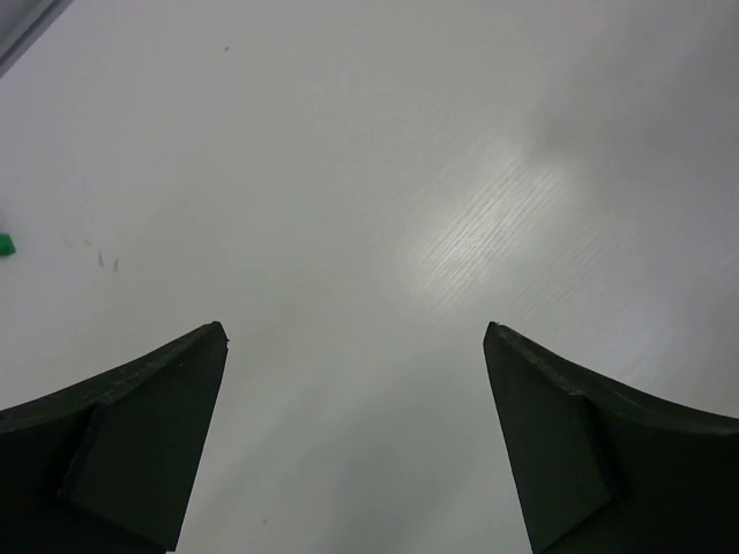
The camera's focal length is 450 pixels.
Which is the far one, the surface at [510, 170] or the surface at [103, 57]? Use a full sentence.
Measured from the camera, the farther of the surface at [510, 170] and the surface at [103, 57] is the surface at [103, 57].
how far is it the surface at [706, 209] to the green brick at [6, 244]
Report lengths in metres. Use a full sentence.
A string stretched from the surface at [706, 209] to the green brick at [6, 244] would measure 0.612 m.
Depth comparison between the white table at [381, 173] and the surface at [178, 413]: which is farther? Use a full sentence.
As for the white table at [381, 173] and the surface at [178, 413], the farther away is the white table at [381, 173].
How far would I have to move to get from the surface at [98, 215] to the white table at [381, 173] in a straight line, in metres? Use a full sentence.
Measured point to point, the surface at [98, 215] and the white table at [381, 173] are 0.266 m apart.
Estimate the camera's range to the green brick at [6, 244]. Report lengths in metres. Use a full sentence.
Measured from the camera, the green brick at [6, 244] is 0.421 m away.
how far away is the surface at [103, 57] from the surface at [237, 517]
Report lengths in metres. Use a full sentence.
Measured in 3D, the distance from the surface at [237, 517] to the surface at [103, 57] is 0.444 m.
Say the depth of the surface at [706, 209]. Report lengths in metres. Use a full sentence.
From the viewpoint of this photo, the surface at [706, 209] is 0.353 m away.
